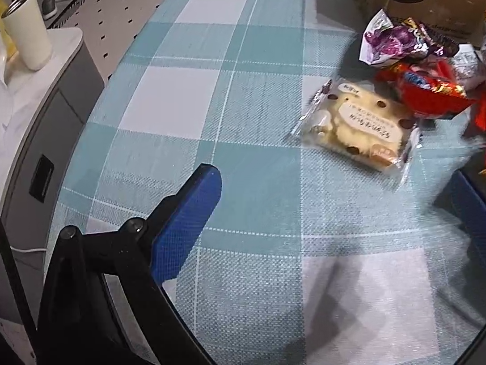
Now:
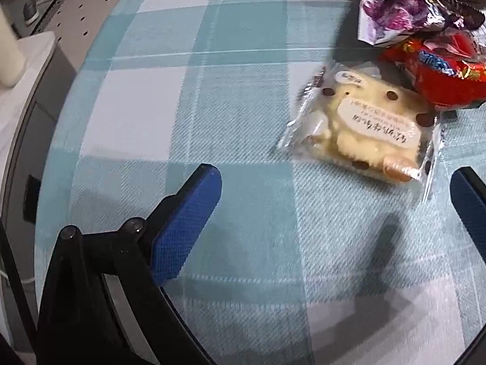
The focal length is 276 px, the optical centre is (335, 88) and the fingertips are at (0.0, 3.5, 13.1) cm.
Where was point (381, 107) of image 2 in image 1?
[372, 111]
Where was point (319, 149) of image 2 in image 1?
[322, 138]
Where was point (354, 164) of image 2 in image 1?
[348, 150]
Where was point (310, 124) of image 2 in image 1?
[317, 118]
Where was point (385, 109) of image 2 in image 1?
[375, 113]
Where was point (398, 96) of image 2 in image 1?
[386, 105]
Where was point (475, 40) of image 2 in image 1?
[455, 68]
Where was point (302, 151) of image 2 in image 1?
[309, 139]
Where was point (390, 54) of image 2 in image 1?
[384, 75]
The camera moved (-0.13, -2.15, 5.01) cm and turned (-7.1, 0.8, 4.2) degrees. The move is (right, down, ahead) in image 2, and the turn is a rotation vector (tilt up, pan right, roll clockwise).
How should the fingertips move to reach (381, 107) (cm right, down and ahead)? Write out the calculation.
Match in image 1: (372, 111)
Lens distortion: small
Corrected for the turn = (372, 111) rotated by (7.1, -0.8, -4.2) degrees = (368, 74)
Shift in y = 74 - 107 = -33 px
Pixels from centre = 74 - 88 = -14 px
Depth = (focal length * move down - pixels from centre * move ahead) / shift = (276 * (-2.15) - (-14) * 5.01) / (-33) = (-593.4 - (-70.14)) / (-33) = -523.26 / (-33) = 15.9 cm
Right of the camera = (x - centre x) * depth / focal length = (381 - 335) * 15.9 / 276 = 2.6 cm
Down from the camera = (y - centre y) * depth / focal length = (107 - 88) * 15.9 / 276 = 1.1 cm
From the fingertips = (right, down, depth) - fingertips = (2.6, 1.1, 15.9) - (0.0, 3.5, 13.1) = (2.6, -2.4, 2.8) cm
Between the fingers? no
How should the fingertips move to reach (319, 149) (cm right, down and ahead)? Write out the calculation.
Match in image 1: (322, 138)
Lens distortion: small
Corrected for the turn = (322, 138) rotated by (7.1, -0.8, -4.2) degrees = (321, 104)
Shift in y = 104 - 149 = -45 px
Pixels from centre = 104 - 88 = 16 px
Depth = (focal length * move down - pixels from centre * move ahead) / shift = (276 * (-2.15) - 16 * 5.01) / (-45) = (-593.4 - 80.16) / (-45) = -673.56 / (-45) = 15.0 cm
Right of the camera = (x - centre x) * depth / focal length = (319 - 335) * 15.0 / 276 = -0.9 cm
Down from the camera = (y - centre y) * depth / focal length = (149 - 88) * 15.0 / 276 = 3.3 cm
From the fingertips = (right, down, depth) - fingertips = (-0.9, 3.3, 15.0) - (0.0, 3.5, 13.1) = (-0.9, -0.2, 1.9) cm
Between the fingers? no
